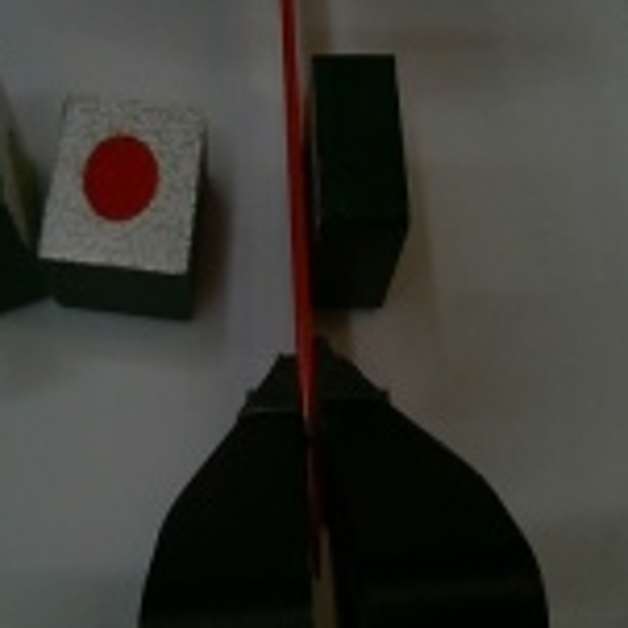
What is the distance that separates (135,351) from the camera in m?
0.151

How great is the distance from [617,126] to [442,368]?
7.3 centimetres

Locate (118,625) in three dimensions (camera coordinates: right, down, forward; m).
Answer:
(-0.042, 0.050, 0.135)

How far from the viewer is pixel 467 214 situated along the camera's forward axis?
6.58 inches

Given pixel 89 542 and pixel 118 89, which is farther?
pixel 118 89

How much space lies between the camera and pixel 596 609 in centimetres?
14.3

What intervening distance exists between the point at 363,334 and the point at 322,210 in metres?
0.035

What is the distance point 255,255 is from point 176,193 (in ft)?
0.095

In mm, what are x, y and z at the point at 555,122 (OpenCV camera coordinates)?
(65, -39, 176)

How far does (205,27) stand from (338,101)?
59 millimetres

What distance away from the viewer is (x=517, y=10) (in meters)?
0.186

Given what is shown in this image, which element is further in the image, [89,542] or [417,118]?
[417,118]

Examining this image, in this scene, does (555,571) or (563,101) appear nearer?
(555,571)

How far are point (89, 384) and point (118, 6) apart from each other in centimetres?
8.2

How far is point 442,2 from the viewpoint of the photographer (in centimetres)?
18.5

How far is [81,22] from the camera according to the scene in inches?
6.85

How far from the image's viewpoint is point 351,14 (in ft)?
0.598

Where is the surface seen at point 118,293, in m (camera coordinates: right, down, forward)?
(-0.044, -0.004, 0.143)

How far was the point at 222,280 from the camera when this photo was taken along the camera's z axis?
15.8 cm

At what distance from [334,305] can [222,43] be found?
65 mm

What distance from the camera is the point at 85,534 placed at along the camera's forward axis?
0.456 feet
